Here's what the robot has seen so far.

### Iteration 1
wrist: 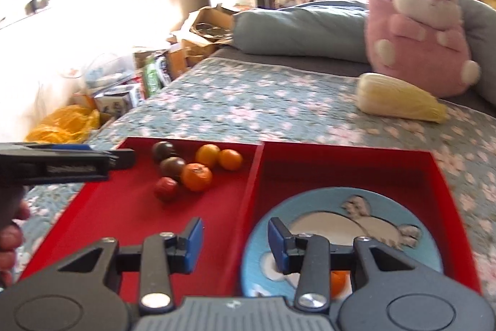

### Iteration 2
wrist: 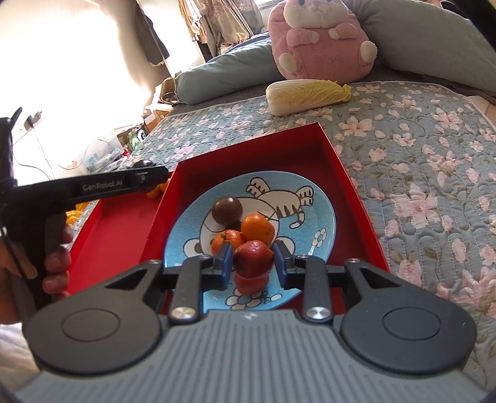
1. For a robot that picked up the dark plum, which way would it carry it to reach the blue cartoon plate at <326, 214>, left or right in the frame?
Right.
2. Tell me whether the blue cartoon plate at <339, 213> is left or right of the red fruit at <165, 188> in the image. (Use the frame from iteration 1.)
Right.
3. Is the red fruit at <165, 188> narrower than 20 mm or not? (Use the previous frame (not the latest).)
No.
